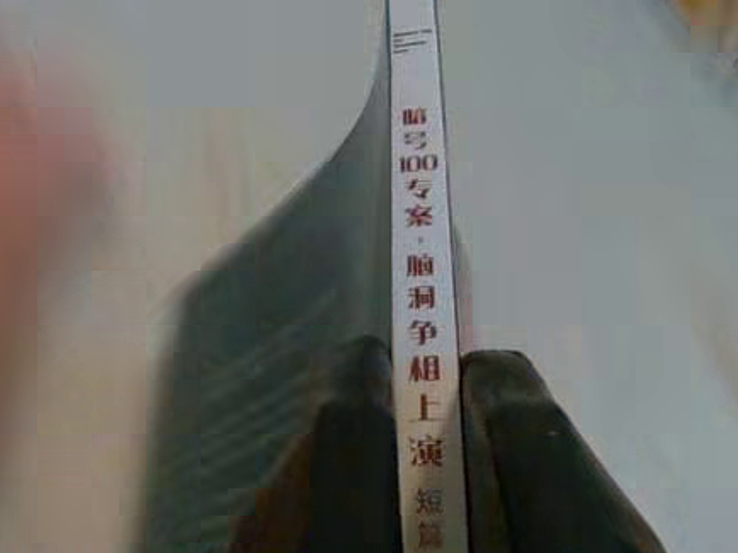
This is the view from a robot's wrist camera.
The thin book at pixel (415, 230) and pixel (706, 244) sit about 48.4cm from each other.
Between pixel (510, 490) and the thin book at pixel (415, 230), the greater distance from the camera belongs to the thin book at pixel (415, 230).
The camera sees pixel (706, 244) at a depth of 51.6cm.
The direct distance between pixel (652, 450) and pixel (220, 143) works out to 27.4cm.
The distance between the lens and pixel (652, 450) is 35.5cm.
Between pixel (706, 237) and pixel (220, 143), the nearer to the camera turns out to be pixel (220, 143).
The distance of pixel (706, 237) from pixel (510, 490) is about 52.0cm.
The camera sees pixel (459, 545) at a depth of 7.5cm.
